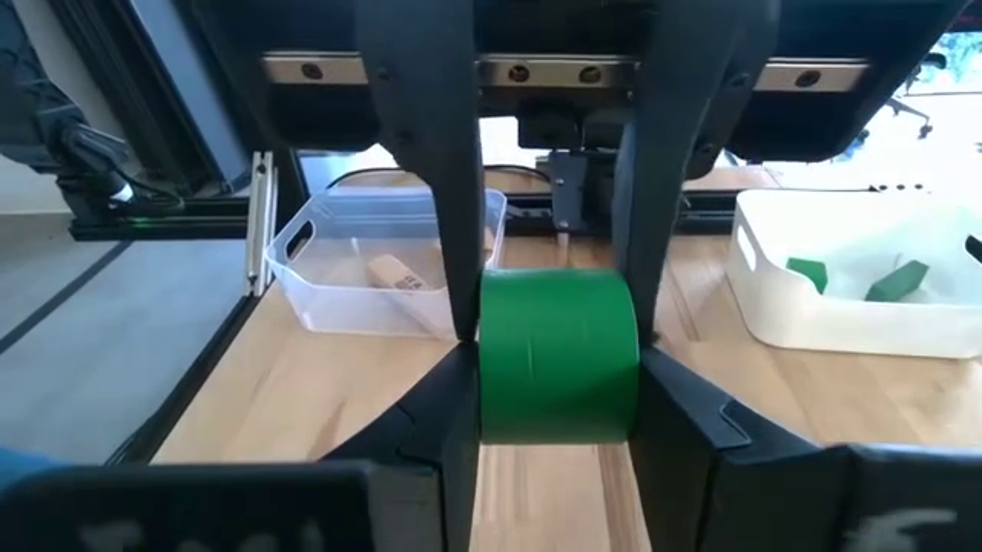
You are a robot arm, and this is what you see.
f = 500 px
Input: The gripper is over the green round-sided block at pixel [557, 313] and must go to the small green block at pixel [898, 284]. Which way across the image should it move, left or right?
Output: right
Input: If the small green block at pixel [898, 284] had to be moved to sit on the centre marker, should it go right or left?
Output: left
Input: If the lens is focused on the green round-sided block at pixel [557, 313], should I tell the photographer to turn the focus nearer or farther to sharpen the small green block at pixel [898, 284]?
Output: farther
